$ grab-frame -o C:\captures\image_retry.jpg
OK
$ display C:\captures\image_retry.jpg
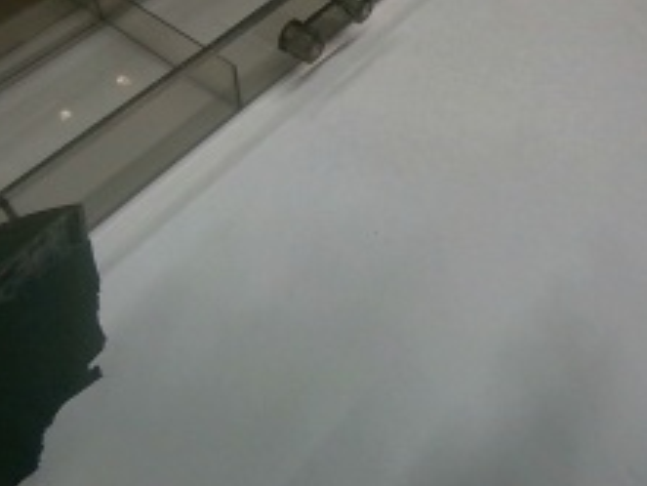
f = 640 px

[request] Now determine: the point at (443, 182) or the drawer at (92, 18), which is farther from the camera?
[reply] the drawer at (92, 18)
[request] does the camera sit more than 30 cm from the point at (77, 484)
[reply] no
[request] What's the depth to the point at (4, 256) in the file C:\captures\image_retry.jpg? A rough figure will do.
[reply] 7 cm
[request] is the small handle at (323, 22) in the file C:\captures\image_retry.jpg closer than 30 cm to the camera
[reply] yes
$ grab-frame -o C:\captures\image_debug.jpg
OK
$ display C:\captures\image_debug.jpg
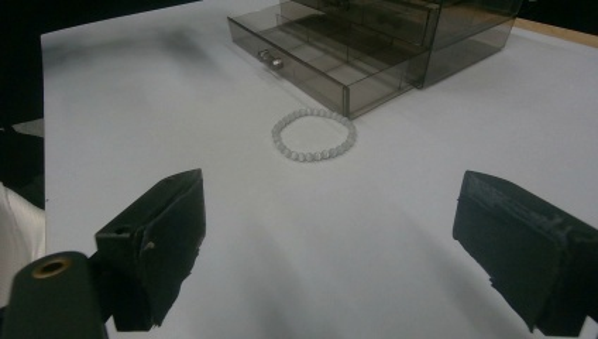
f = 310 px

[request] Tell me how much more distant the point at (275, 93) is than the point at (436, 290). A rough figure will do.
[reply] 14 cm
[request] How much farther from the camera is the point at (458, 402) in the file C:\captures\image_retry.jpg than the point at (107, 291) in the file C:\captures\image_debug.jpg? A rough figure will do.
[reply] 8 cm
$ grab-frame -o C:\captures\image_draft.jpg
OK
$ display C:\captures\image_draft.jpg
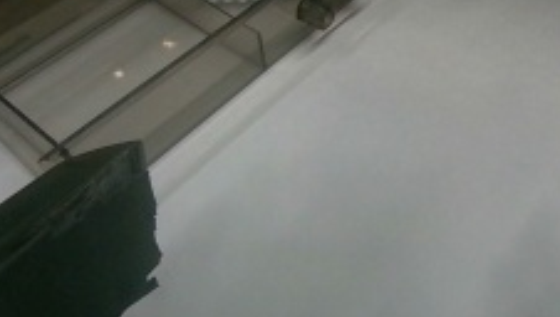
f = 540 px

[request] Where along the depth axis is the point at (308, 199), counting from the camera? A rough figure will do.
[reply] 17 cm
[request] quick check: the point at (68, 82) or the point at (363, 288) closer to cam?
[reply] the point at (363, 288)
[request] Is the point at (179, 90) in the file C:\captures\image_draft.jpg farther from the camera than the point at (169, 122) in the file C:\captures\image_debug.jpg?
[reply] no
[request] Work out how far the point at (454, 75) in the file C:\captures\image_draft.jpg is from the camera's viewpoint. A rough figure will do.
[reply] 19 cm
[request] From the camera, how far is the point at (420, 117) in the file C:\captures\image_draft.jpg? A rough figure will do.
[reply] 18 cm
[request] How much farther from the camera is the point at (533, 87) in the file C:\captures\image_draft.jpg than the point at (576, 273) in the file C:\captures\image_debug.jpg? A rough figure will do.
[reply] 12 cm
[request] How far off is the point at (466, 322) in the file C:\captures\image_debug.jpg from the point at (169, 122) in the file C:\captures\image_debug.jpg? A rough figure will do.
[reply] 25 cm
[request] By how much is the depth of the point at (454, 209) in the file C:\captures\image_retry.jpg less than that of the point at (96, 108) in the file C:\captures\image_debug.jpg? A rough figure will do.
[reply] 12 cm
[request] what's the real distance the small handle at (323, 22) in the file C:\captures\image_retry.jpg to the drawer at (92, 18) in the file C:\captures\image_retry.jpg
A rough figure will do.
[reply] 9 cm
